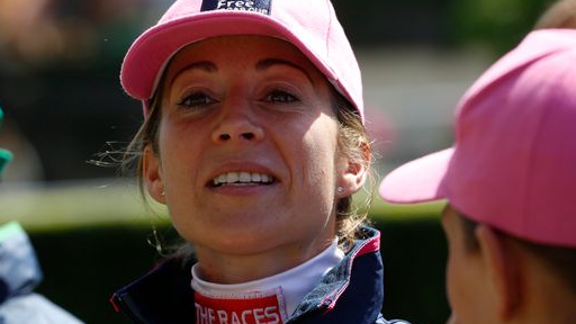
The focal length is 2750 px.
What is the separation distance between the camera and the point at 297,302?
5.66m

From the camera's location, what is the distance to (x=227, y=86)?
5.82m

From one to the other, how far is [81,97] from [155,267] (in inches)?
1634

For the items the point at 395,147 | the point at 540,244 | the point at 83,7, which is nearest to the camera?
the point at 540,244

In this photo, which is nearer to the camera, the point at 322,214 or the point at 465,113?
the point at 465,113

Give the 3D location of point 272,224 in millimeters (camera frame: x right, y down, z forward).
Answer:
(-31, 127, 5611)

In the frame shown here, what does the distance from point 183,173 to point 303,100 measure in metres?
0.29

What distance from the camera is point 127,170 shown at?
7110mm

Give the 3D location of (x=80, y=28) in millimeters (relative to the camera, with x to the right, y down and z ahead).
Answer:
(-4056, -2605, 53697)

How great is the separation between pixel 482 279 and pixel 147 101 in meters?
1.89

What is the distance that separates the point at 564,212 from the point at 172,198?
171 centimetres

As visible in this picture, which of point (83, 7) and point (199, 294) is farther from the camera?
point (83, 7)

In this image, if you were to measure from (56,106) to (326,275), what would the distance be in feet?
137

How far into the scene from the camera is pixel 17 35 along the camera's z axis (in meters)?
53.1

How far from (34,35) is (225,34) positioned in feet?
157

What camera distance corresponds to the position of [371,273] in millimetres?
5686

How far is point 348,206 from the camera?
6.28m

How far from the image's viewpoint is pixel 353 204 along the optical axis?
22.0ft

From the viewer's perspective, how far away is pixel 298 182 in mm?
5670

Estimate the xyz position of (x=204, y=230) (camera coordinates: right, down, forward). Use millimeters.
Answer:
(-173, 141, 5690)

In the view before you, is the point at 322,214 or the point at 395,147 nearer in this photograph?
the point at 322,214

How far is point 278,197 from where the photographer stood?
18.5ft

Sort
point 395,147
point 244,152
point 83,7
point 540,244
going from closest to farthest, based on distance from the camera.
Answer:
point 540,244
point 244,152
point 395,147
point 83,7
